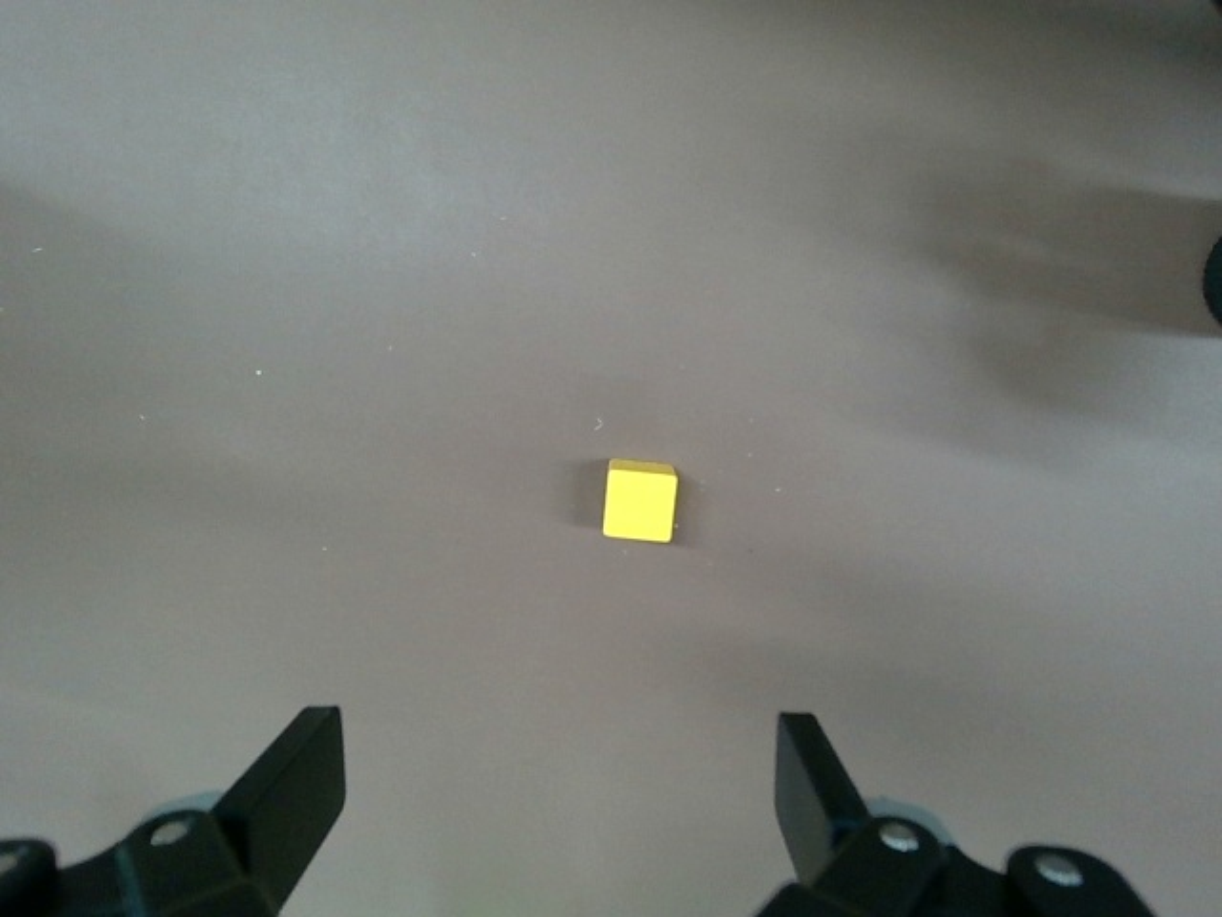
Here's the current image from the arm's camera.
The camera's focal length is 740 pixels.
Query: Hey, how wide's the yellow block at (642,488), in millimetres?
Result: about 49 millimetres
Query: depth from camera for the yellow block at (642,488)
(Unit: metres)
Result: about 0.530 metres
